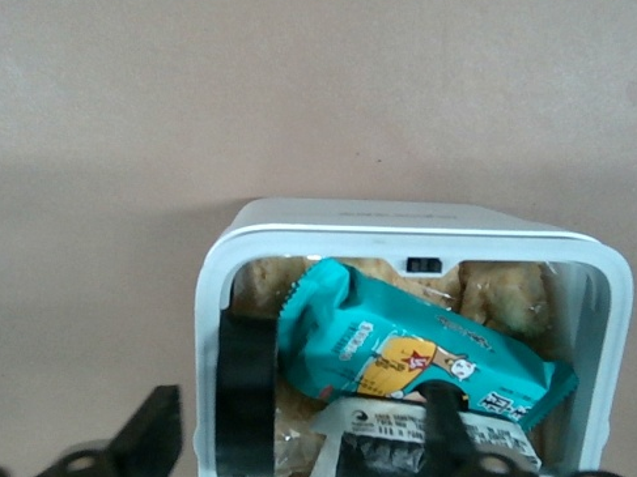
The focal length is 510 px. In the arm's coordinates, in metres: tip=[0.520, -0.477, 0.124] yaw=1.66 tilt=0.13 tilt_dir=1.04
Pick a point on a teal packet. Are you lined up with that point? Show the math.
Teal packet: at (423, 357)
Spot straight below the gripper: (298, 394)
Error right in the image: about 0.044 m
Error up in the image: about 0.016 m
Image right, in the arm's axes = (cos(yaw), sin(yaw)) = (cos(1.66), sin(1.66)) = (-0.089, 0.996)
Image up, in the arm's axes = (-sin(yaw), cos(yaw)) = (-0.996, -0.089)
Move = error right * image right + error up * image up = 0.044 * (-0.089, 0.996) + 0.016 * (-0.996, -0.089) = (-0.020, 0.042) m
Goal = tip + move = (0.520, -0.477) + (-0.020, 0.042) = (0.500, -0.435) m
Distance to move = sqrt((-0.020)^2 + 0.042^2) = 0.047 m
Lined up (within 0.02 m)? 0.047 >= 0.02, so no
